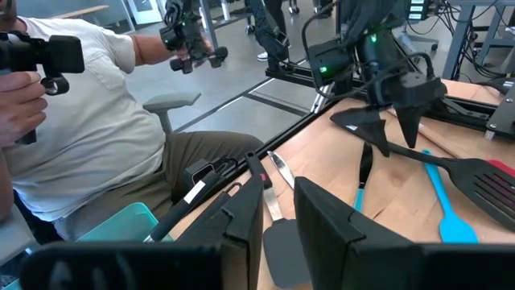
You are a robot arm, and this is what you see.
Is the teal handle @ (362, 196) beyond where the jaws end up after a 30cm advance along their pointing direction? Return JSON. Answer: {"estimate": false}
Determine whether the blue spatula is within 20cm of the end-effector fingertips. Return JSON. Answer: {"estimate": false}
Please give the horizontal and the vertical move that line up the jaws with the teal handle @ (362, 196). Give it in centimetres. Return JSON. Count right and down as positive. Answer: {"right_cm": 15.4, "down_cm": 16.2}
